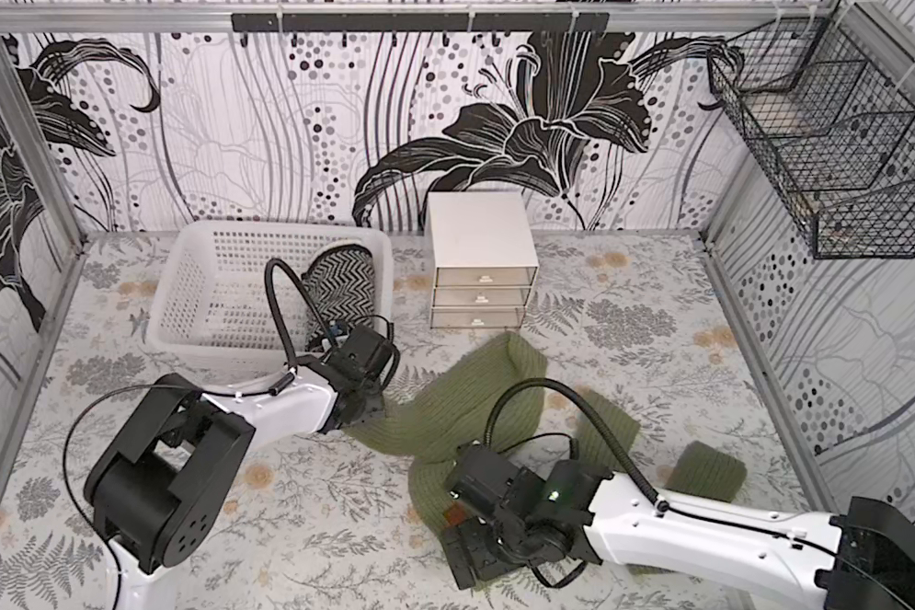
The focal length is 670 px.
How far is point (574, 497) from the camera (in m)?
0.596
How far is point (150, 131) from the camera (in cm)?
110.4
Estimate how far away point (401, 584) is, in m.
0.845
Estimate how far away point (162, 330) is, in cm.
100.1
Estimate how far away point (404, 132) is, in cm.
112.5
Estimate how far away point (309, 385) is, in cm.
68.1
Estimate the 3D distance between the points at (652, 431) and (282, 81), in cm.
76.2
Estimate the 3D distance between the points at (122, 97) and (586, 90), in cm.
73.0
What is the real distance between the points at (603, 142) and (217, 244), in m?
0.670
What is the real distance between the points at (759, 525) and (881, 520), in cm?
7.3
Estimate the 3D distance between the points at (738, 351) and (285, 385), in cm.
80.3
